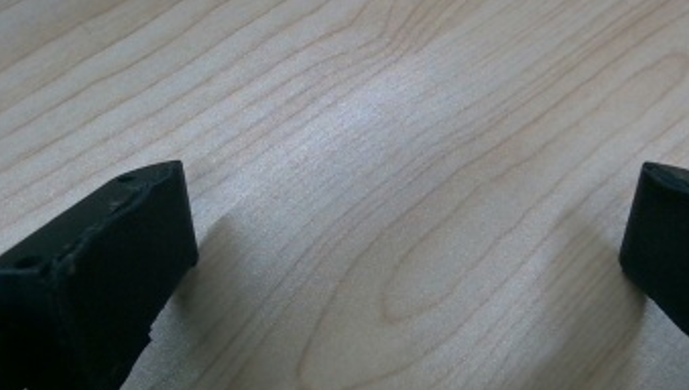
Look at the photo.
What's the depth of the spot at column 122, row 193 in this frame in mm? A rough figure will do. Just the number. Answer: 73
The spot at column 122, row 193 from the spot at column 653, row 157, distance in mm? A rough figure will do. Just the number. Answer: 114
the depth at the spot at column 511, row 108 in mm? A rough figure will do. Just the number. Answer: 109
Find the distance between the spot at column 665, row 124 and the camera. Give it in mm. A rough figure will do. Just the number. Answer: 104
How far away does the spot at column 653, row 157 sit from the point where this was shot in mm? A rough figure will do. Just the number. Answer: 101
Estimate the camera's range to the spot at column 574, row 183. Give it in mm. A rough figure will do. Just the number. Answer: 100
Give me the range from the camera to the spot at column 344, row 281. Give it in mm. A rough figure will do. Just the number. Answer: 96
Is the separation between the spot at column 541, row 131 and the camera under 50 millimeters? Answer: No
